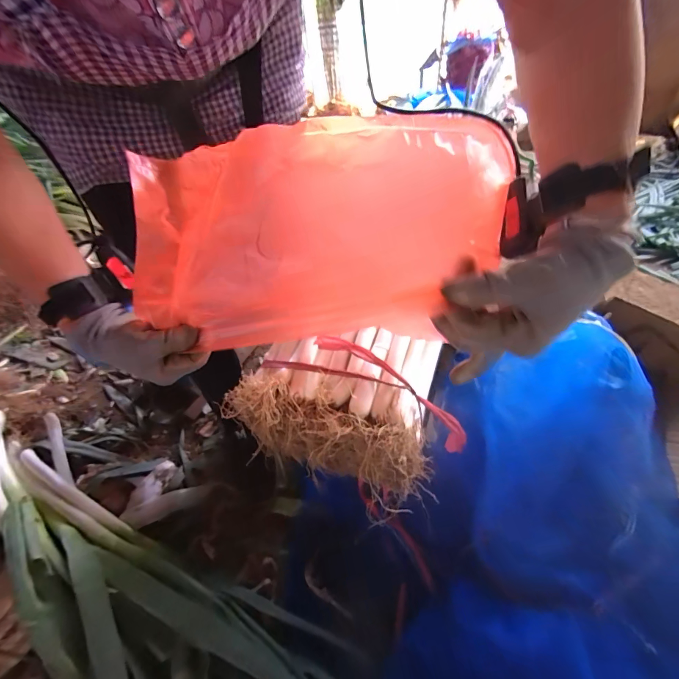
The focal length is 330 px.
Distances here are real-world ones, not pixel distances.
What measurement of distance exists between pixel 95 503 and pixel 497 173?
2.692 feet

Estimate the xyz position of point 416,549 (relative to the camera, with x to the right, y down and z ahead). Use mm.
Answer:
(121, 330, 518)

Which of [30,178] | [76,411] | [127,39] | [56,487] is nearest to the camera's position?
[127,39]

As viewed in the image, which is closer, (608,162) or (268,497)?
(608,162)

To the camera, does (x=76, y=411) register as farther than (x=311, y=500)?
Yes

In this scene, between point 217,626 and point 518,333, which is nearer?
point 518,333

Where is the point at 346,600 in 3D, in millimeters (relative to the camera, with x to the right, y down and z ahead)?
(11, 425, 535)

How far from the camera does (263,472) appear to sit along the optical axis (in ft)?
2.243

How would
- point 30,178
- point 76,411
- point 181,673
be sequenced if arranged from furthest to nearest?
point 76,411 → point 181,673 → point 30,178

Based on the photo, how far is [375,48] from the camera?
2.173 meters

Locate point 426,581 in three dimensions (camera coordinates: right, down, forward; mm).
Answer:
(130, 364, 495)

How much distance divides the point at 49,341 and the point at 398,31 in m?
2.545

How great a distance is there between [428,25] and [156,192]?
2.508 meters

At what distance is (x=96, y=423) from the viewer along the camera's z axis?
2.703 feet

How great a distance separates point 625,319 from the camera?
26.36 inches

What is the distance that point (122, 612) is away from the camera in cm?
48.5

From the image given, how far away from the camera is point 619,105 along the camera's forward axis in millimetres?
229

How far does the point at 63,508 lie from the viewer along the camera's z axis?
0.591 meters

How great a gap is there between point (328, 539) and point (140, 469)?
0.410 metres

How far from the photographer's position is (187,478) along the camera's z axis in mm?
696

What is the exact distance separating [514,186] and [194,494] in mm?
741

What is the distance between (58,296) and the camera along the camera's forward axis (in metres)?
0.332

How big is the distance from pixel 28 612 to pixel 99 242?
0.537m
